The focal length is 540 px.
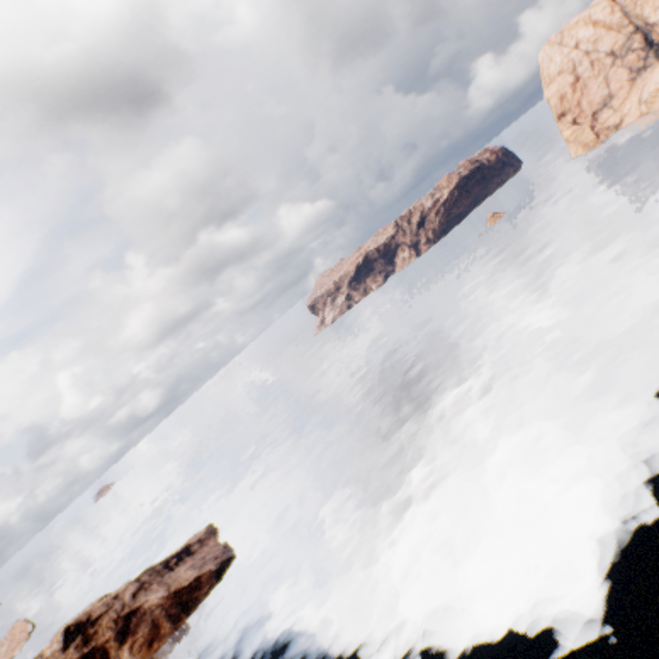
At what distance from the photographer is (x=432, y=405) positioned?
2835 inches

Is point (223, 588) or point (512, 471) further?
point (223, 588)

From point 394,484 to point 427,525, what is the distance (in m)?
11.7

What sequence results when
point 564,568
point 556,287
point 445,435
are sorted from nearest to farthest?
point 564,568
point 445,435
point 556,287

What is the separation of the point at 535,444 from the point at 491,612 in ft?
54.3

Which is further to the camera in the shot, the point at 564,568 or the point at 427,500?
the point at 427,500

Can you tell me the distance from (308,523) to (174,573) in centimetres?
2473

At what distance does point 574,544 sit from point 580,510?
115 inches

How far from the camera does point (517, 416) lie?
53145 mm

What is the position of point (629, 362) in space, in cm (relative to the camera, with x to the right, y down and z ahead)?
(2739, 309, 4620)

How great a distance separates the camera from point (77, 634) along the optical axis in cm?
7530

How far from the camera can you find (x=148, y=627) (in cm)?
7462

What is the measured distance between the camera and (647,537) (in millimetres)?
30471

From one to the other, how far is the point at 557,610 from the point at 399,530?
22.3 metres

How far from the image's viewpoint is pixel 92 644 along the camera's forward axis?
74490 millimetres

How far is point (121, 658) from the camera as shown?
7364cm

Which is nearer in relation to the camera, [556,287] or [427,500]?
[427,500]

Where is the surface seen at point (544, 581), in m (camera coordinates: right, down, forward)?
(14.25, 16.65, 33.88)

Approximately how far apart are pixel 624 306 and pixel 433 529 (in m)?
31.0

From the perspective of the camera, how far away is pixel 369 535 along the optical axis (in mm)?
56050

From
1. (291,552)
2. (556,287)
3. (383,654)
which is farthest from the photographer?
(556,287)

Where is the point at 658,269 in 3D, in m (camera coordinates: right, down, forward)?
(36.54, -6.58, 56.04)

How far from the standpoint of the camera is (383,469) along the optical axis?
66974 millimetres
